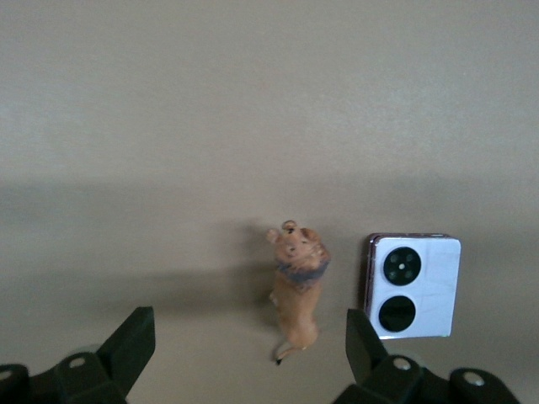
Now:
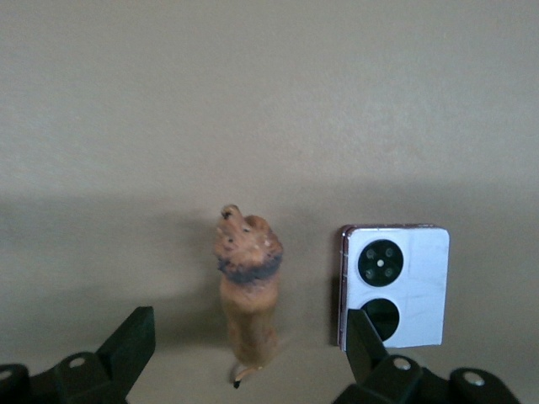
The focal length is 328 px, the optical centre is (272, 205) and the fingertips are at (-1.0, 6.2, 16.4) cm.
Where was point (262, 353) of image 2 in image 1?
[306, 337]
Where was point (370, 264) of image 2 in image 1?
[393, 267]
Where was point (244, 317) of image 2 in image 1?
[294, 307]
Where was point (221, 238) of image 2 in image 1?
[283, 246]
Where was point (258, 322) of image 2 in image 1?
[305, 312]
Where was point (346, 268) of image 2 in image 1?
[373, 269]
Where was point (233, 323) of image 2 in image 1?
[284, 311]
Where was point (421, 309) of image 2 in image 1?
[434, 305]
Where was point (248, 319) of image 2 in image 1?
[297, 309]
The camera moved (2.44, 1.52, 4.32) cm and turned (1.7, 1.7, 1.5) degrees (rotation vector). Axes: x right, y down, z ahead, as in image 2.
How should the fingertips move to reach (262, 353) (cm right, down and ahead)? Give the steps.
In image 1: (306, 337)
Lens distortion: small
Corrected for the turn = (306, 337) rotated by (-1.7, -1.7, -1.5) degrees = (300, 347)
Parallax in x = 300 - 262 = 38 px
Pixels from centre = 300 - 272 = 28 px
Depth = (focal length × move right - pixels from centre × move ahead) / parallax = (328 × 2.44 - 28 × 4.32) / 38 = (800.32 - 120.96) / 38 = 679.36 / 38 = 17.9 cm
Right of the camera = (x - centre x) × depth / focal length = (262 - 272) × 17.9 / 328 = -0.5 cm
Down from the camera = (y - centre y) × depth / focal length = (353 - 205) × 17.9 / 328 = 8.1 cm
From the fingertips = (right, down, depth) - fingertips = (-0.5, 8.1, 17.9) - (-1.0, 6.2, 16.4) = (0.5, 1.9, 1.5) cm
Between the fingers? no
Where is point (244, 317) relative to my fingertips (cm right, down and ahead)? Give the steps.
In image 1: (294, 307)
Lens distortion: small
Corrected for the turn = (294, 307) rotated by (-1.7, -1.7, -1.5) degrees = (287, 317)
Parallax in x = 287 - 244 = 43 px
Pixels from centre = 287 - 272 = 15 px
Depth = (focal length × move right - pixels from centre × move ahead) / parallax = (328 × 2.44 - 15 × 4.32) / 43 = (800.32 - 64.8) / 43 = 735.52 / 43 = 17.1 cm
Right of the camera = (x - centre x) × depth / focal length = (244 - 272) × 17.1 / 328 = -1.5 cm
Down from the camera = (y - centre y) × depth / focal length = (317 - 205) × 17.1 / 328 = 5.8 cm
From the fingertips = (right, down, depth) - fingertips = (-1.5, 5.8, 17.1) - (-1.0, 6.2, 16.4) = (-0.5, -0.4, 0.7) cm
Between the fingers? maybe
